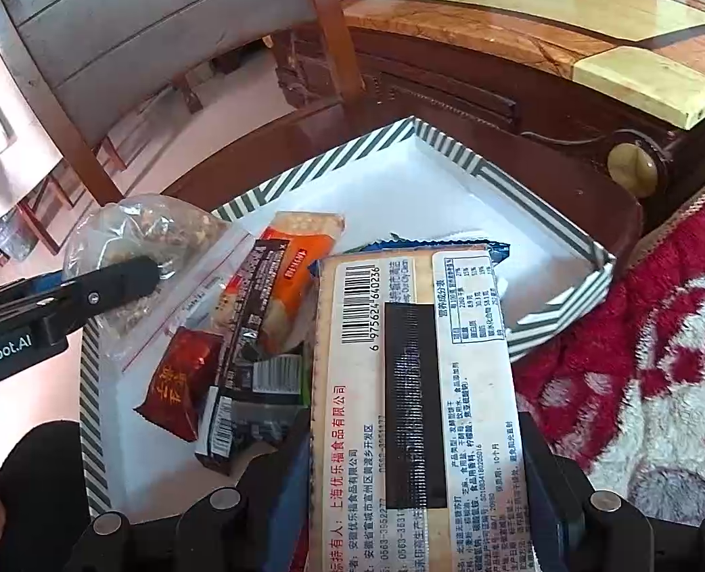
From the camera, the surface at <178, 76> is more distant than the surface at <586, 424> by 8.2 in.
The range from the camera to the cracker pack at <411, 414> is 4.1 in.
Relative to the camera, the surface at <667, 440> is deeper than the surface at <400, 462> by 2.6 in.
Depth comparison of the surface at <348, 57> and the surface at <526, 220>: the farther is the surface at <348, 57>.
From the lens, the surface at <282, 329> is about 9.9 in away.
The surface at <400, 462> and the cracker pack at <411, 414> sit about 0.5 in from each other.
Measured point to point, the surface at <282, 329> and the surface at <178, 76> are 13.1 in apart.
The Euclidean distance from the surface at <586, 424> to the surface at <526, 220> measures 5.3 in.
